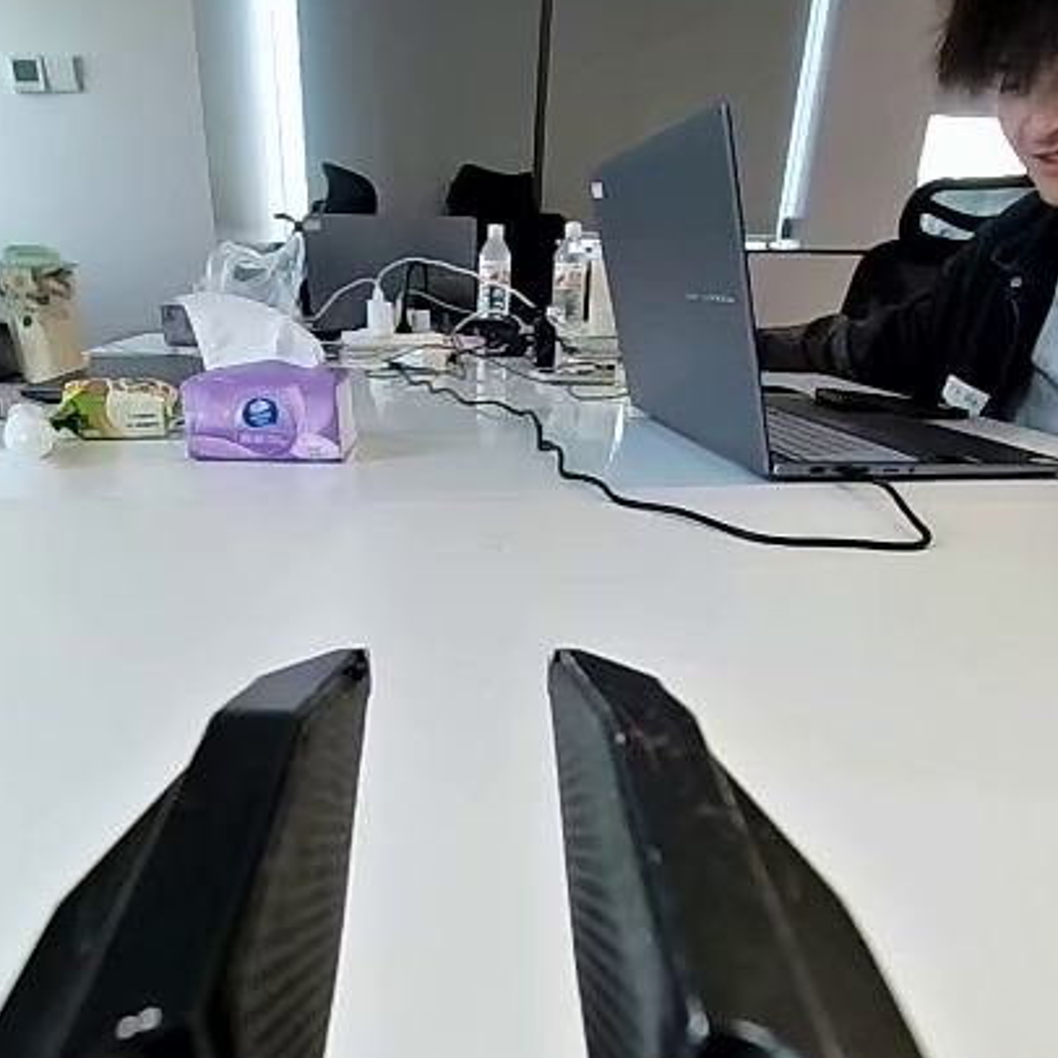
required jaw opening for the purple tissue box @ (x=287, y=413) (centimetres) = 7.1
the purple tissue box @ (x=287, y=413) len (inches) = 5.0
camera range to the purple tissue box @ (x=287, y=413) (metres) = 0.607
